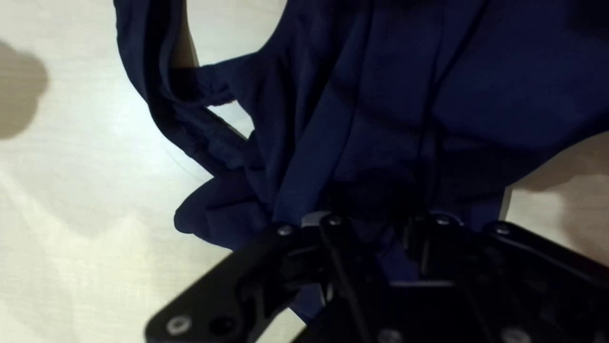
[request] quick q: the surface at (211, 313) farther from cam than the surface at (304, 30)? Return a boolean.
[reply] false
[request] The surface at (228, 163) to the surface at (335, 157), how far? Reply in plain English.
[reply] It's about 9.2 cm.
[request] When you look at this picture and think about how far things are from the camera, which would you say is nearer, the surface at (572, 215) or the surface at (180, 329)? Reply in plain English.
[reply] The surface at (180, 329) is closer to the camera.
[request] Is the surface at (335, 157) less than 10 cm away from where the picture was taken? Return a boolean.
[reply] false
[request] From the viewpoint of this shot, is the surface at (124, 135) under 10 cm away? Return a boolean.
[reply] false
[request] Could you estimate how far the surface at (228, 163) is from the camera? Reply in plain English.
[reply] 22.9 cm from the camera.
